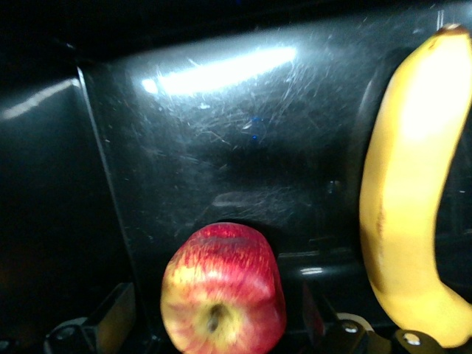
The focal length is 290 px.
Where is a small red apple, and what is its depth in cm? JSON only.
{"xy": [223, 290], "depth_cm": 13.7}
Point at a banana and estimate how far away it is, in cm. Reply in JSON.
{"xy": [410, 200], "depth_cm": 14.6}
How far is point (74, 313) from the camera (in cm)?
16.0
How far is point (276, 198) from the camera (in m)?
0.190
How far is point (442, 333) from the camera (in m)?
0.167
